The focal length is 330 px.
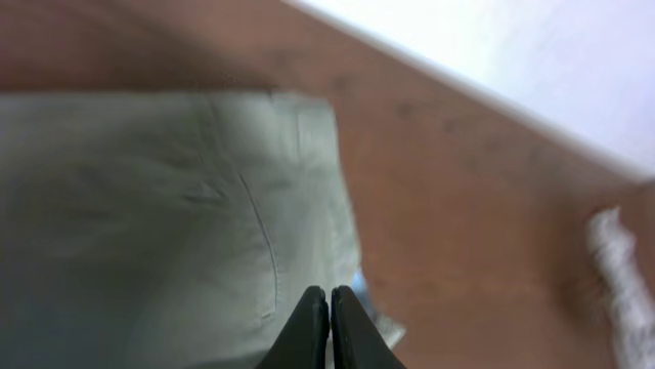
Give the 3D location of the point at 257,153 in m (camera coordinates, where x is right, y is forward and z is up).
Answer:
(-0.077, 0.354, 0.033)

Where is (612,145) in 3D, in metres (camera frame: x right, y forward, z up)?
(0.666, 0.773, 0.093)

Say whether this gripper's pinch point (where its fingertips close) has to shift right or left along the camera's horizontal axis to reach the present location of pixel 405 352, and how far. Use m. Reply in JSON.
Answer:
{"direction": "right", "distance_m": 0.092}

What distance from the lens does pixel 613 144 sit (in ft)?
2.518

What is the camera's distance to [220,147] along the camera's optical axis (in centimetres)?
33.3

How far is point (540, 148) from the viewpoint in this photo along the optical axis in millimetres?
669

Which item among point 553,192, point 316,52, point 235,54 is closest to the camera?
point 235,54

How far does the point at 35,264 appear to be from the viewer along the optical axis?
0.236 meters

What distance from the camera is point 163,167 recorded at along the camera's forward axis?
29.7 cm

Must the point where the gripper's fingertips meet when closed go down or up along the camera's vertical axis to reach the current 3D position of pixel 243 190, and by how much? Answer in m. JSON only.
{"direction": "up", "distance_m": 0.028}

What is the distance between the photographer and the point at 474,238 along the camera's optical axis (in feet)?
1.655

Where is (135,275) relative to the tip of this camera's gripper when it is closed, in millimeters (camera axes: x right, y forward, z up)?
(-154, 169, -39)

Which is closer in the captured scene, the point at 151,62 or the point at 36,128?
the point at 36,128

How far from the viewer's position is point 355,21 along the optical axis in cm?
47.6

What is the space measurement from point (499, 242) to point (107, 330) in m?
0.526

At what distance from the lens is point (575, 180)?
2.333 feet

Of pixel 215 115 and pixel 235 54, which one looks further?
pixel 235 54

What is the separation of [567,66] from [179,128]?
0.589 meters

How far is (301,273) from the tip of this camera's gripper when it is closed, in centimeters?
25.8

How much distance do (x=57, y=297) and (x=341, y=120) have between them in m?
0.330

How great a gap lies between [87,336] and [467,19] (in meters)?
0.548

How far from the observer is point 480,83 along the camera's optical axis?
23.30 inches

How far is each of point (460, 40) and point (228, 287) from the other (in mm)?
466

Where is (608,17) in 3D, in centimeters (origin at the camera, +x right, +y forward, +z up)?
(37.2, 43.9, 22.2)

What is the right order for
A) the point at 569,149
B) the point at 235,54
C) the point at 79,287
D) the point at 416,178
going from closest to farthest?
the point at 79,287 → the point at 235,54 → the point at 416,178 → the point at 569,149

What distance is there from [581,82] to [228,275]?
64.7cm

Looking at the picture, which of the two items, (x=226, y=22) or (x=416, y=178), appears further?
(x=416, y=178)
